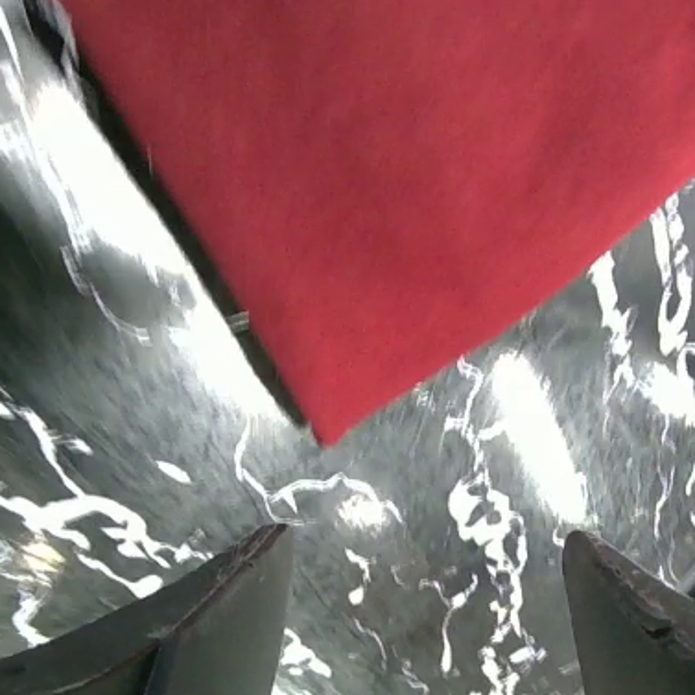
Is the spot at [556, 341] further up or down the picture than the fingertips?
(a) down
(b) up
(b) up
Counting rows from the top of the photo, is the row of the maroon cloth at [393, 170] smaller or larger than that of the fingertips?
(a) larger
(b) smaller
(b) smaller
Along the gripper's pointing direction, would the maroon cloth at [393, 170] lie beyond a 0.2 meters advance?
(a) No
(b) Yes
(a) No
